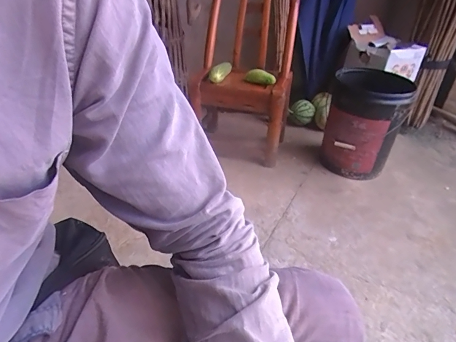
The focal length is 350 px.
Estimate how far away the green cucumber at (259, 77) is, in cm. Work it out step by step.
Edges: (245, 74), (276, 81)
Real span ≈ 12.5 cm
Span in the image = √((276 - 245)² + (81 - 74)²) = 32 px
Distance from the camera = focal length × real span / span in the image = 350 × 12.5 / 32 = 136.7 cm
